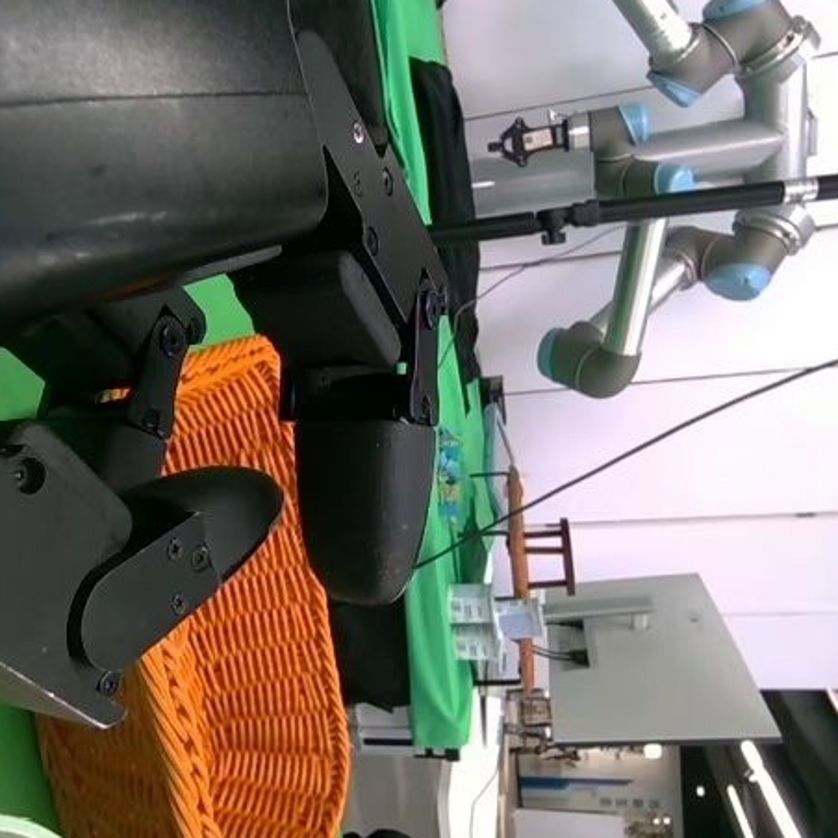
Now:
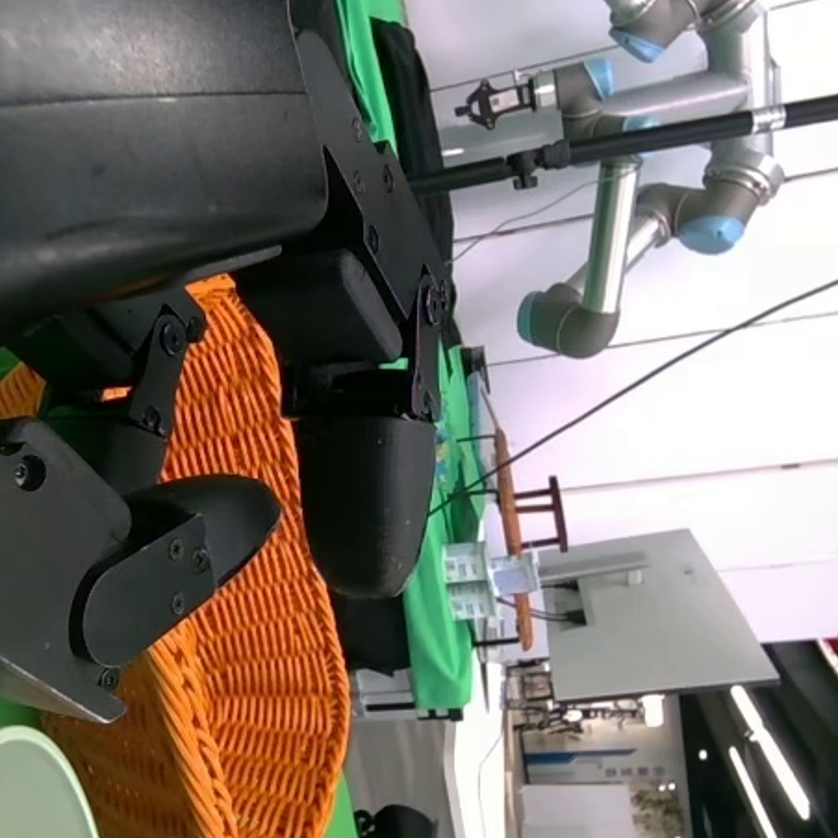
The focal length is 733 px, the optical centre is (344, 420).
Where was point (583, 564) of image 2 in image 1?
[589, 605]
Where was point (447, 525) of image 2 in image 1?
[455, 565]
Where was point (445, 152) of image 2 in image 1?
[476, 185]
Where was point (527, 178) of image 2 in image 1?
[555, 233]
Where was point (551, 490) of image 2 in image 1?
[562, 532]
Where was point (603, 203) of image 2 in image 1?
[631, 243]
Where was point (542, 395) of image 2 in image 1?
[559, 432]
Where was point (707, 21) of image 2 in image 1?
[746, 69]
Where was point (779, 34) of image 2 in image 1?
[818, 86]
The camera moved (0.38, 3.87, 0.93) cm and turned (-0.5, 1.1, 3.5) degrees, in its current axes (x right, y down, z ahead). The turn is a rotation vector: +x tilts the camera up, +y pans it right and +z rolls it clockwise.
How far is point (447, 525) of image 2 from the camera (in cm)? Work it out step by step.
In image 1: (455, 565)
Lens distortion: small
Without the rotation = (455, 565) rotated by (0.5, -1.1, -3.5) degrees = (449, 551)
Shift in y = 551 - 525 = 26 px
Pixels from centre = 551 - 420 = 131 px
Depth = (focal length × move down - pixels from centre × move ahead) / shift = (733 × 3.87 - 131 × 0.93) / 26 = (2836.71 - 121.83) / 26 = 2714.88 / 26 = 104.4 cm
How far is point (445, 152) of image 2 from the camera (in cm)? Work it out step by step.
In image 1: (476, 185)
Lens distortion: small
Without the rotation = (476, 185) rotated by (0.5, -1.1, -3.5) degrees = (447, 171)
Shift in y = 171 - 152 = 19 px
Pixels from centre = 171 - 420 = -249 px
Depth = (focal length × move down - pixels from centre × move ahead) / shift = (733 × 3.87 - (-249) × 0.93) / 19 = (2836.71 - (-231.57)) / 19 = 3068.28 / 19 = 161.5 cm
